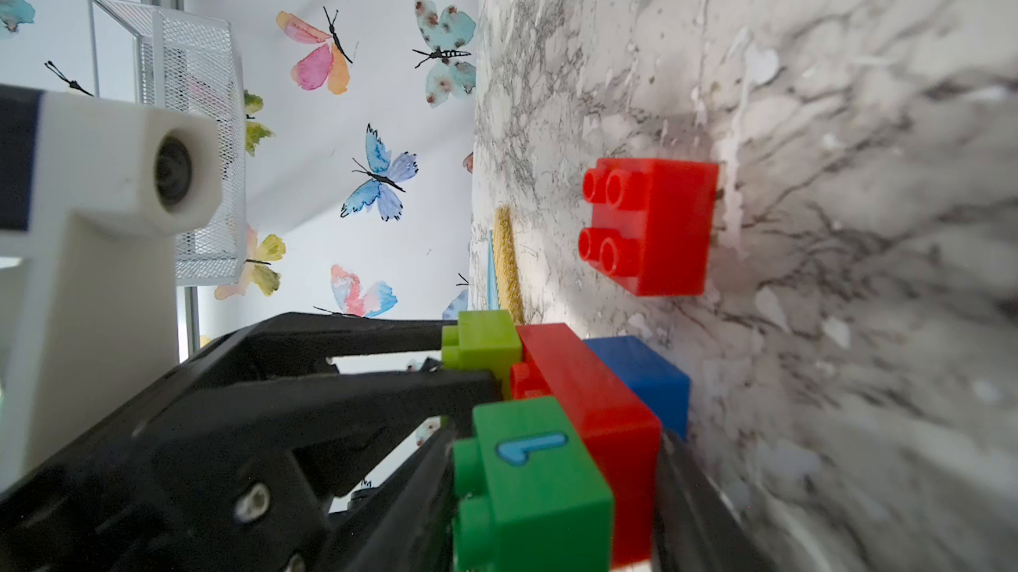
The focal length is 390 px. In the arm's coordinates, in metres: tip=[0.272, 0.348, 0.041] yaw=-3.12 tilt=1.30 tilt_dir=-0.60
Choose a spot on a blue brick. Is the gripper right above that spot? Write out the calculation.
Blue brick: at (642, 376)
Spot straight below the gripper: (550, 456)
Gap right in the picture ≈ -0.001 m
Gap up in the picture ≈ 0.015 m
Picture right, in the arm's axes = (cos(yaw), sin(yaw)) = (cos(-3.12), sin(-3.12)) = (-1.000, -0.022)
Picture up, in the arm's axes = (-sin(yaw), cos(yaw)) = (0.022, -1.000)
Move = gap right × picture right + gap up × picture up = -0.001 × (-1.000, -0.022) + 0.015 × (0.022, -1.000) = (0.001, -0.015) m
Goal = tip + move = (0.272, 0.348) + (0.001, -0.015) = (0.273, 0.333) m
Length of the move = √(0.001² + (-0.015)²) = 0.015 m
Lined up (within 0.02 m)? 0.015 < 0.02, so yes
